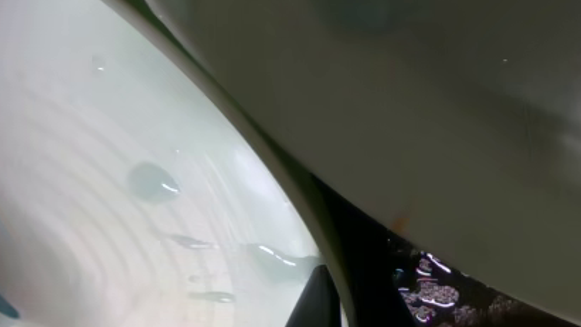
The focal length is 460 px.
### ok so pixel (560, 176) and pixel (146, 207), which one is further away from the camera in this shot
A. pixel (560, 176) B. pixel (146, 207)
B

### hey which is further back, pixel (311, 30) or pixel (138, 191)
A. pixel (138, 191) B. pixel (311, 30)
A

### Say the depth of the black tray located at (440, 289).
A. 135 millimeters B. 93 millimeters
B

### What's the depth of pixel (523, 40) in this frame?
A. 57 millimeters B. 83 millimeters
A

